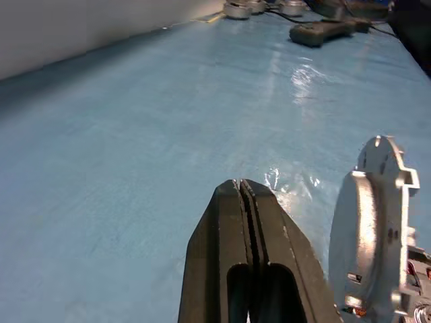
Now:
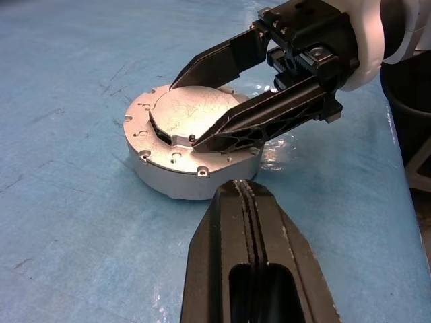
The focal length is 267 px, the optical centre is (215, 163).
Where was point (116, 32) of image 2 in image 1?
[200, 119]
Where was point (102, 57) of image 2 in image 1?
[202, 158]
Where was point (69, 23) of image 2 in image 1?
[147, 107]
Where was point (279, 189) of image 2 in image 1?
out of view
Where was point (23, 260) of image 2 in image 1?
out of view
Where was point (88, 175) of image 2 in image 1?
out of view
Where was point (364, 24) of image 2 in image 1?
out of view
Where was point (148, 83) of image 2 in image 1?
hidden
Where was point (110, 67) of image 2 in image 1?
[217, 174]
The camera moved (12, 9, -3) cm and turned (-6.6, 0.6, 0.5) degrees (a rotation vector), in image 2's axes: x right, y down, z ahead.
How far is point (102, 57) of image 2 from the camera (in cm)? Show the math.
Same point in image 1: (202, 158)
Lens distortion: small
Without the rotation = (202, 158) rotated by (6.6, -0.6, -0.5) degrees = (199, 127)
Shift in x = 199 - 102 = 97 px
Pixels from centre = 199 - 215 = -16 px
Depth = (focal length × move right - pixels from centre × move ahead) / shift = (267 × 12 - (-16) × (-3)) / 97 = (3204 - 48) / 97 = 3156 / 97 = 32.5 cm
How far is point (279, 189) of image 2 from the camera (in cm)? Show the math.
Same point in image 1: out of view, so can't triangulate
Depth by eye ≈ 18.2 cm
